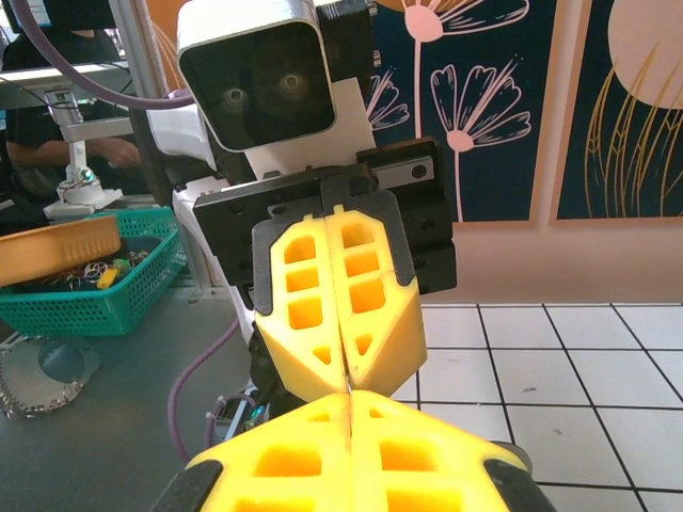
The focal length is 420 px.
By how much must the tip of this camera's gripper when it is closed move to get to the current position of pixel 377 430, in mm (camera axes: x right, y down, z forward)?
(4, -5, -21)

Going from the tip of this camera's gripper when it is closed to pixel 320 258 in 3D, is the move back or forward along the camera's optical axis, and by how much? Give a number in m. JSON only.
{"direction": "forward", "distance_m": 0.044}

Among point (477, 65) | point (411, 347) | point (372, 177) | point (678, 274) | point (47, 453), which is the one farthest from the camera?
point (678, 274)

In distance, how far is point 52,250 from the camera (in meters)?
0.628

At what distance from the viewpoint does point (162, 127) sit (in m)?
0.433

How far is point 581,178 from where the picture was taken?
640 mm

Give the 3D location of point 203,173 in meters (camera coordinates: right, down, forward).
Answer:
(-0.159, -0.101, 0.486)

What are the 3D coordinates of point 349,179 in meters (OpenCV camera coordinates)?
(0.003, -0.030, 0.159)

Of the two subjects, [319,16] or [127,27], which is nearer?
[319,16]

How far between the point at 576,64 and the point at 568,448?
19.28 inches

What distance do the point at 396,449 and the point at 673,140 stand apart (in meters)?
0.734

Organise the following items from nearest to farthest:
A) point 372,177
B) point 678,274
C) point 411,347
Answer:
1. point 411,347
2. point 372,177
3. point 678,274

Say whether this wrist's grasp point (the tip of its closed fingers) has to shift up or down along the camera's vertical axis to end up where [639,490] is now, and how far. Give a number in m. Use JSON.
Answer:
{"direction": "down", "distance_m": 0.184}

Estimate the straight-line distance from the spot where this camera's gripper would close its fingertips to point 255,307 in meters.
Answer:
0.051

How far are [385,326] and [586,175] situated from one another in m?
0.648

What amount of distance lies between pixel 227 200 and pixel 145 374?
0.537m

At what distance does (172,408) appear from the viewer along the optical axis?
0.382 meters

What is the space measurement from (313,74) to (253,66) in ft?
0.061

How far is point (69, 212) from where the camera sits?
1212 millimetres

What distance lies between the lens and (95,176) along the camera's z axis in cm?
128.7

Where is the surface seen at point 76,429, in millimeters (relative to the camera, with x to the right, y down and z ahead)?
(-335, 214, 528)

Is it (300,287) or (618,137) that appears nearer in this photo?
(300,287)

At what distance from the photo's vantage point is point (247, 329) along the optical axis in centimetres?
43.7

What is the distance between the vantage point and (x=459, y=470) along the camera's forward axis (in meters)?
0.061

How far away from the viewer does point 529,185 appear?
65.4cm

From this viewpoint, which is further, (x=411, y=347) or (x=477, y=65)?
(x=477, y=65)

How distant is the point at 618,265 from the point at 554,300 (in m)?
0.114
